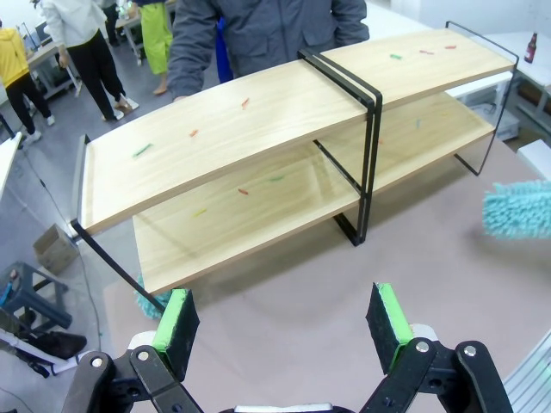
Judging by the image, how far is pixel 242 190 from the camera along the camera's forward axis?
57.7 centimetres

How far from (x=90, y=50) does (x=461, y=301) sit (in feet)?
7.657

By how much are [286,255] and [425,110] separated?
47.1cm

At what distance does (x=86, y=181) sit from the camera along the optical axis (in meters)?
0.384

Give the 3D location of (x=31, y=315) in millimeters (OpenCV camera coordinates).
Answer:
(-1329, 569, 1264)

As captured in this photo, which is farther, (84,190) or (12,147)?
(12,147)

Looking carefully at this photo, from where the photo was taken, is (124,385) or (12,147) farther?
(12,147)

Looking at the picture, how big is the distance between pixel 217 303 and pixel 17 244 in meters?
1.962

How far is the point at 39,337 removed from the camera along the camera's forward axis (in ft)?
3.676

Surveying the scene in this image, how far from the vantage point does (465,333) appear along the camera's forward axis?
1.631 ft

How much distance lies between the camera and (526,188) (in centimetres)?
45.7

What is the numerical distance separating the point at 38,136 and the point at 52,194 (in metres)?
1.137

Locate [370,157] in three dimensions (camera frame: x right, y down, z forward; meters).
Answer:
(0.143, -0.081, 0.449)

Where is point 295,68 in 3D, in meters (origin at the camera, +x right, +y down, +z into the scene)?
(0.034, -0.238, 0.483)

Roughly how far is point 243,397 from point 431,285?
16.76 inches

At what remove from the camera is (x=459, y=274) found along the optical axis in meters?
0.572

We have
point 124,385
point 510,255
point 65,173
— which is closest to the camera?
point 124,385

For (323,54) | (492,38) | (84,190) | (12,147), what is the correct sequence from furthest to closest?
(492,38), (12,147), (323,54), (84,190)

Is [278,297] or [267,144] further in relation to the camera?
[278,297]

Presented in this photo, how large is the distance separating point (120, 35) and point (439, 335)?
4386 millimetres

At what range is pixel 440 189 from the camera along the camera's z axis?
2.317ft

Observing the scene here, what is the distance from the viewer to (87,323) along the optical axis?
1.259 metres

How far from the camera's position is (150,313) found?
0.584 metres
